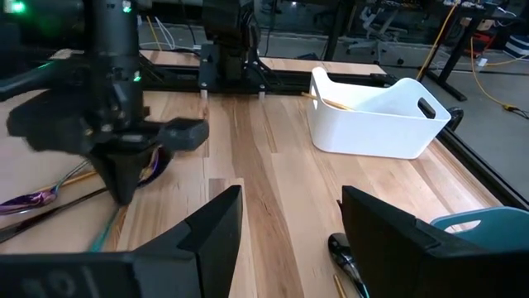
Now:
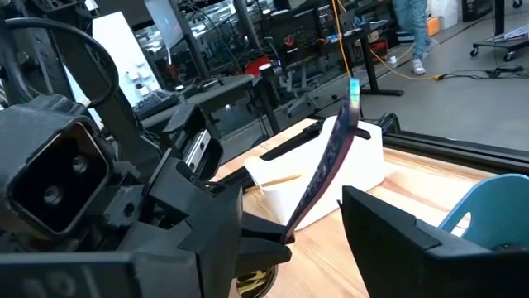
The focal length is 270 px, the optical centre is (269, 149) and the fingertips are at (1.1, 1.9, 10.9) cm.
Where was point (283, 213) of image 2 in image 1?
[329, 133]
